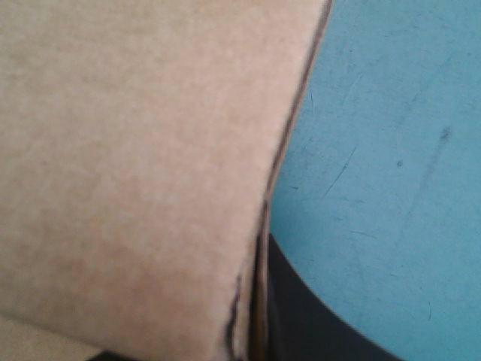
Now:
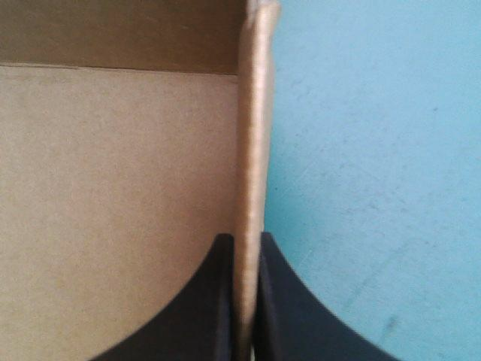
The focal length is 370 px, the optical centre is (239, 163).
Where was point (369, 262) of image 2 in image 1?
[417, 79]
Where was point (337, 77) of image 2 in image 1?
out of view
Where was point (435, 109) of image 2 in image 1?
out of view
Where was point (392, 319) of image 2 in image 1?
[445, 130]
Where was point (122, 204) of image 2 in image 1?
out of view
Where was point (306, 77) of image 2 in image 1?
out of view
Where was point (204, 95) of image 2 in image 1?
out of view
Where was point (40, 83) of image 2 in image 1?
out of view
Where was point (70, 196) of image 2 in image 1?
out of view
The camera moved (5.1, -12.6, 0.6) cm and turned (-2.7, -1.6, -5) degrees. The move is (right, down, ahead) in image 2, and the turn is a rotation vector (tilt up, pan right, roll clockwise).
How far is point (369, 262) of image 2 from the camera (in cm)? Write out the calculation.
Same point in image 1: (417, 79)
Lens distortion: small
Corrected for the turn = (417, 79) rotated by (2.7, 1.6, 5) degrees = (440, 76)
Disparity in y = 76 − 262 = -186 px
Pixels from centre = 76 − 163 = -87 px
Depth = (focal length × move down − pixels from centre × move ahead) ÷ disparity = (370 × (-12.6) − (-87) × 0.6) ÷ (-186) = (-4662 − (-52.2)) ÷ (-186) = -4609.8 ÷ (-186) = 24.8 cm
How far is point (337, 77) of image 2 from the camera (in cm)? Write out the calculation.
Same point in image 1: out of view, so can't triangulate
Depth by eye ≈ 24.7 cm
